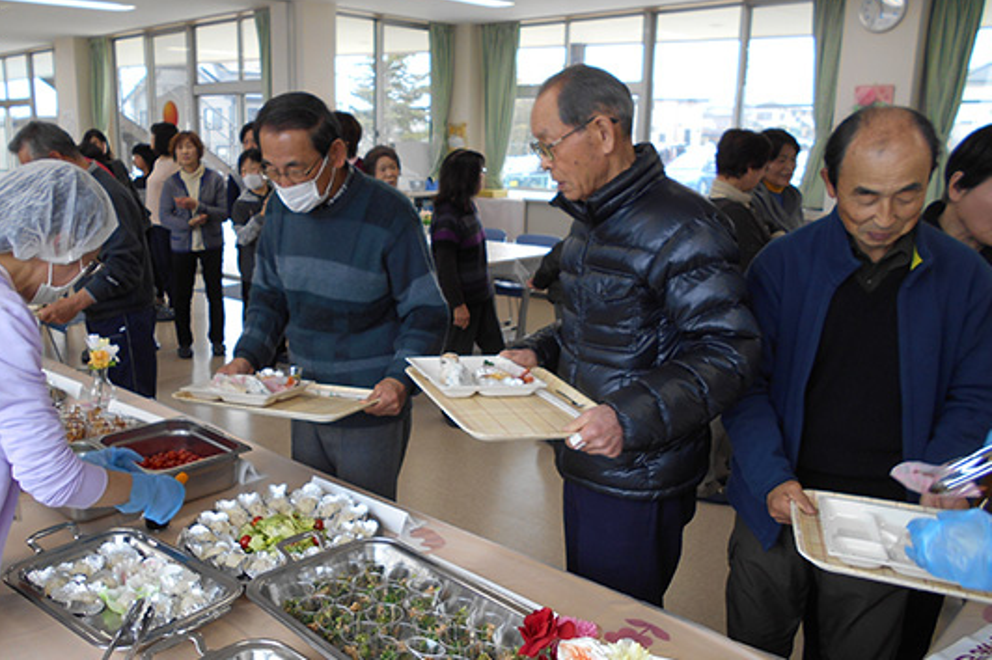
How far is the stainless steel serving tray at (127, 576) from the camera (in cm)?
120.8
